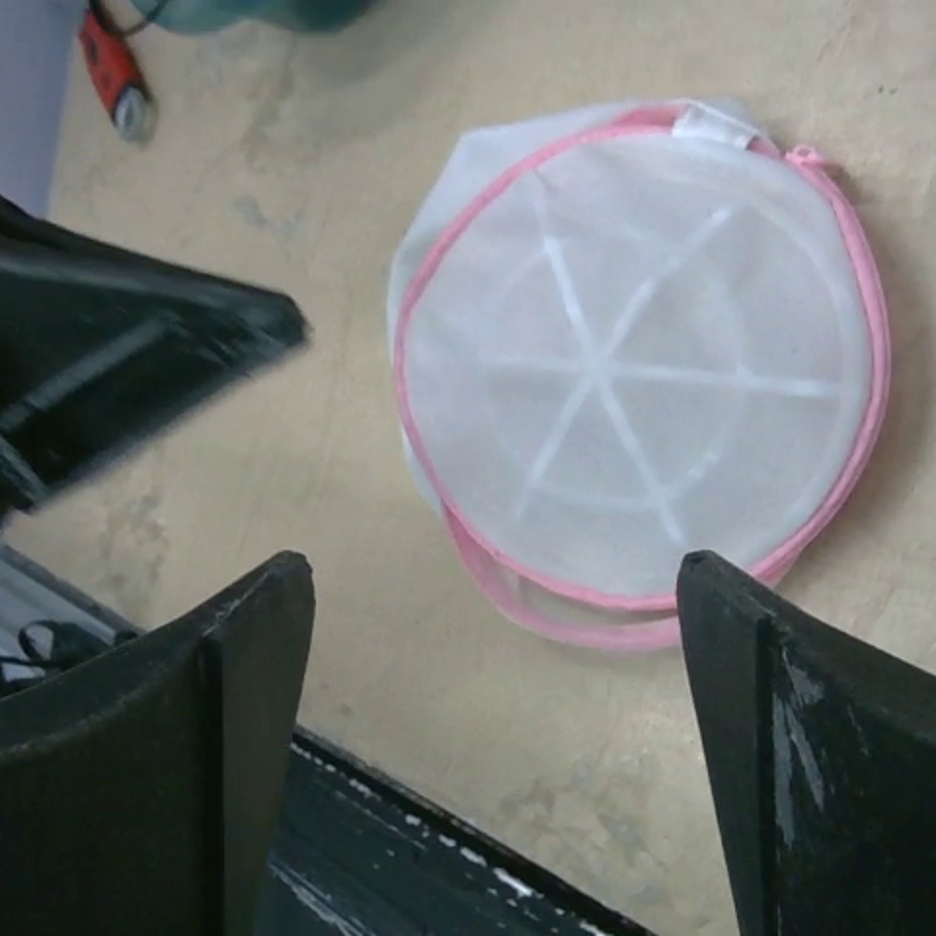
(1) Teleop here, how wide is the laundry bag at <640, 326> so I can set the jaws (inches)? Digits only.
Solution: 6.8
